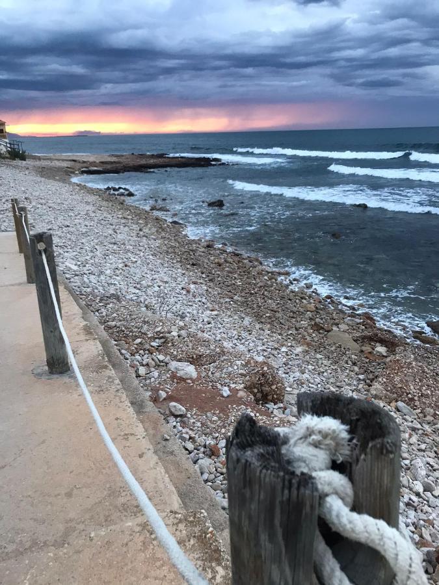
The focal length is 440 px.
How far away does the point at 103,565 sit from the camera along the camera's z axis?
221cm

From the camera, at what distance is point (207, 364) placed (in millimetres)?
5305

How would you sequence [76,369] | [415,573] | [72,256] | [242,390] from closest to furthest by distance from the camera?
[415,573] < [76,369] < [242,390] < [72,256]

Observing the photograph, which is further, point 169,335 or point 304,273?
point 304,273

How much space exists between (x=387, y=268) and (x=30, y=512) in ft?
38.0

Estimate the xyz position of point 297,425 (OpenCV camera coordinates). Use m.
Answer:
(0.20, 0.34, 1.11)

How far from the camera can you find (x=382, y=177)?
112 feet

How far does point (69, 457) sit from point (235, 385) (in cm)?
228

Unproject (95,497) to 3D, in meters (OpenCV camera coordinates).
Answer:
(-0.75, 1.24, 2.67)

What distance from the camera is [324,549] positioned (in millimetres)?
1022

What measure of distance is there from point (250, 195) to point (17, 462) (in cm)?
2578

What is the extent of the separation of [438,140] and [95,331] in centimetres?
8549

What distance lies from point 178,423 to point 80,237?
8.26m

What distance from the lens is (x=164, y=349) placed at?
5516mm

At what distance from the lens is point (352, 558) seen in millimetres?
1041

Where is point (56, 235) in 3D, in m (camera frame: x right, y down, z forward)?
(-4.05, -1.41, 10.90)

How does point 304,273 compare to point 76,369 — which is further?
point 304,273

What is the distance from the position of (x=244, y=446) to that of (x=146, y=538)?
1.71 m

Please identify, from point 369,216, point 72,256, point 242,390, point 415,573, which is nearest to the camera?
point 415,573

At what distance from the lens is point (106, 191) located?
26.0 m

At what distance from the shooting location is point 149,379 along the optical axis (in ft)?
15.8

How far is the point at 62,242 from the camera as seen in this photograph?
1032 cm

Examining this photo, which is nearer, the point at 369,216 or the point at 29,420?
the point at 29,420
